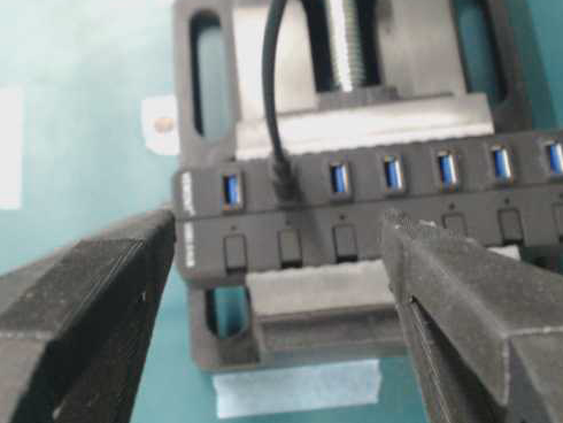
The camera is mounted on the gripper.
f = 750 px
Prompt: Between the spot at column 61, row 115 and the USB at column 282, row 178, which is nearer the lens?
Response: the USB at column 282, row 178

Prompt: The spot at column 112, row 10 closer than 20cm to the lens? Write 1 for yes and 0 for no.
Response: 0

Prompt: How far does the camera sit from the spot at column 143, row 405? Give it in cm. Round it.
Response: about 32cm

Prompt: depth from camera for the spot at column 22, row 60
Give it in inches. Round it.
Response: about 15in

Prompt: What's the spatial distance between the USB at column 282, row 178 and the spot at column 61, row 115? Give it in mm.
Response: about 147mm

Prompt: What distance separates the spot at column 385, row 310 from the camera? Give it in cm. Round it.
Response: about 27cm

